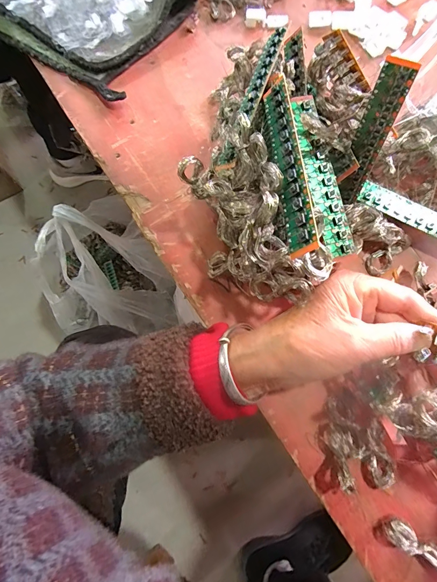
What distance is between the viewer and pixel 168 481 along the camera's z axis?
752mm

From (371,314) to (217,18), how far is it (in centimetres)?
42.9

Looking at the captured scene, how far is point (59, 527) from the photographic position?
8.31 inches

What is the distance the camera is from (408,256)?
288mm

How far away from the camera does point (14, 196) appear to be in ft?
3.204

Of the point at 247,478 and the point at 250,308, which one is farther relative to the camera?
the point at 247,478

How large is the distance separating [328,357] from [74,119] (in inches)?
14.00

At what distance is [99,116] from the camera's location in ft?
1.152

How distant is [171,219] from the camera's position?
12.25 inches

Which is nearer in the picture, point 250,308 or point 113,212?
point 250,308

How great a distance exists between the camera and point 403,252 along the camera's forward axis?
28.9cm

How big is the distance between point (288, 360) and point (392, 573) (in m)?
0.173

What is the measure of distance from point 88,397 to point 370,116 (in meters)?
0.287

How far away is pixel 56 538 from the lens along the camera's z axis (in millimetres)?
204

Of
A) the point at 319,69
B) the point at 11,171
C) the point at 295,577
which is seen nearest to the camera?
the point at 319,69

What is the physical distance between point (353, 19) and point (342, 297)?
403mm

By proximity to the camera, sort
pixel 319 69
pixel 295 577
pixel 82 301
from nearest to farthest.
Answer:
pixel 319 69 < pixel 295 577 < pixel 82 301

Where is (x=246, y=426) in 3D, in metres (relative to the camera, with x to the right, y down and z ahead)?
(0.067, 0.296, 0.754)

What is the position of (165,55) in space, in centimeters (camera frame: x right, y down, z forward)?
(-6.7, -29.9, 37.6)

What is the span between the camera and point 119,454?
10.11 inches

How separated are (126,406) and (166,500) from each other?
608 mm

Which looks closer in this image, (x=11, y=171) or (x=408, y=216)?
(x=408, y=216)

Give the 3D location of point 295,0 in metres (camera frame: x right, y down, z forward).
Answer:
(0.107, -0.403, 0.393)
